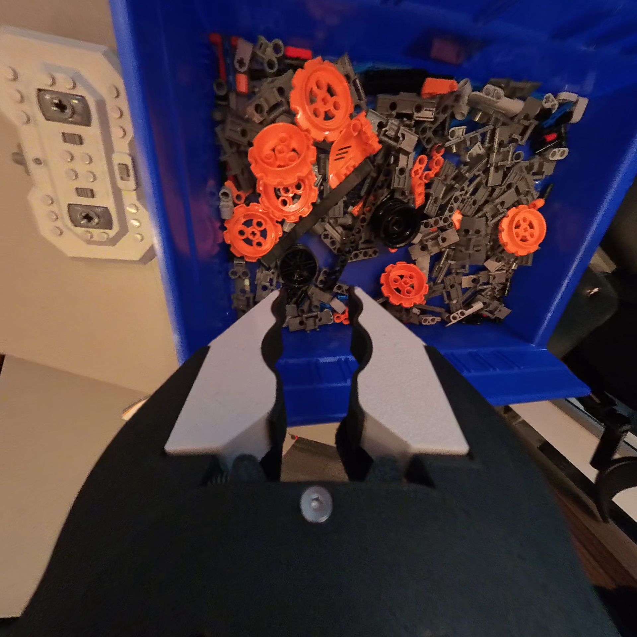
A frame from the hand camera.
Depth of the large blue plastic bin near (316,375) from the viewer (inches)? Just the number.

7.3

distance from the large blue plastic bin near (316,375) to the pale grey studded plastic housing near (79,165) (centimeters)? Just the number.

17.6

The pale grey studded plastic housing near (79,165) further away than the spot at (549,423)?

No

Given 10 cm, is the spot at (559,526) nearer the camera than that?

Yes

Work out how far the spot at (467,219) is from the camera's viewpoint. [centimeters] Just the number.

21.1

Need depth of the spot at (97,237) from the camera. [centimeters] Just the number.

15.2

